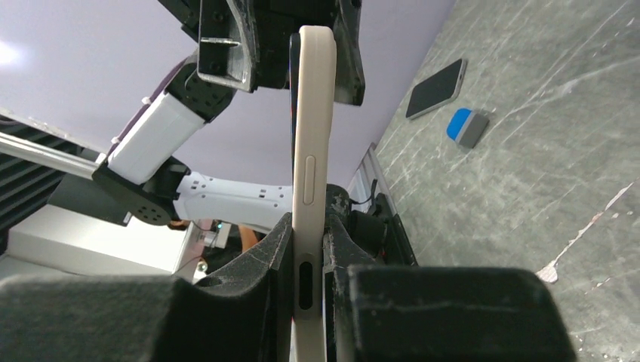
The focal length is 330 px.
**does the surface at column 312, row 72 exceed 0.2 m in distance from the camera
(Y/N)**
N

